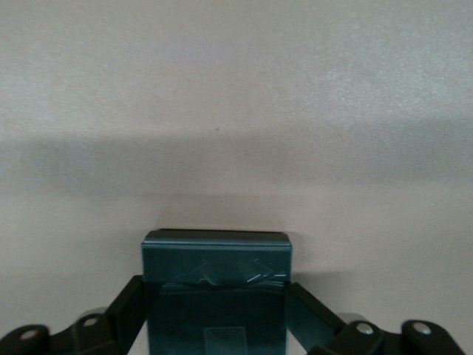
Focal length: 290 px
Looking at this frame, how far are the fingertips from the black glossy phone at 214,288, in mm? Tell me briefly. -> The distance from the fingertips to the black glossy phone at 214,288 is 32 mm.
